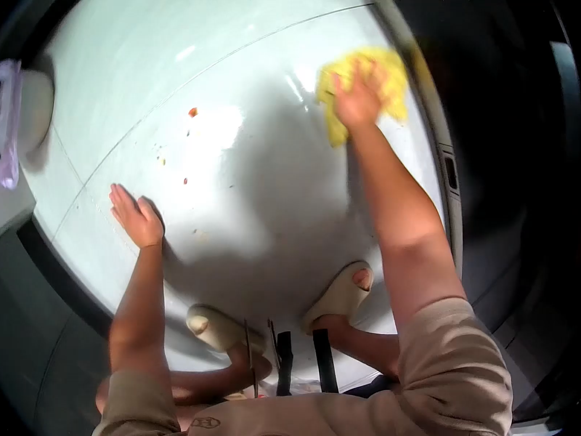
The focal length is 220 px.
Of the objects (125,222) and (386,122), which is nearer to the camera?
(125,222)

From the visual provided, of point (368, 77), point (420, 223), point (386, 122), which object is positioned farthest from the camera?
point (386, 122)

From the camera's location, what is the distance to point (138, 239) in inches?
14.35

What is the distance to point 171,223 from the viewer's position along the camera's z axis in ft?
1.358

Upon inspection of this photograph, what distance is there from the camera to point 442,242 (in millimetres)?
225

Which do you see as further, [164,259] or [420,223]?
[164,259]

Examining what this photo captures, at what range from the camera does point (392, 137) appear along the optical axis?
424 millimetres

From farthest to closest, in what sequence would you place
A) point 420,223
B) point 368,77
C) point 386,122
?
1. point 386,122
2. point 368,77
3. point 420,223

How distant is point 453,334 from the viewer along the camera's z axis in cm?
14.0

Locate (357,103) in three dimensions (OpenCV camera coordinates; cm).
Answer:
(11.5, -19.7, 33.5)

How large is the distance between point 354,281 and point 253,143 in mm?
384

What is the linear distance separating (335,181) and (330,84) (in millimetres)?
190

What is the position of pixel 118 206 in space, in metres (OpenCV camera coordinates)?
(-0.354, -0.023, 0.358)

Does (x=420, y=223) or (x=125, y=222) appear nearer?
(x=420, y=223)

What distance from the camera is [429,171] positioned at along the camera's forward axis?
1.512 ft

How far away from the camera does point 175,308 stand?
0.489m

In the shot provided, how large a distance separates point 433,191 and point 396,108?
0.235 m

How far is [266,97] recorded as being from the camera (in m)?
0.350

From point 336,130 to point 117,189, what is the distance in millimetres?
452

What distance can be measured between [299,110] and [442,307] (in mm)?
365

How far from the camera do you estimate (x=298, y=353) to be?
0.794 meters

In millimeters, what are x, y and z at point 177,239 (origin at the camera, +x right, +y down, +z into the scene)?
(-238, 46, 429)

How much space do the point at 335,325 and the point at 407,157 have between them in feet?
1.413
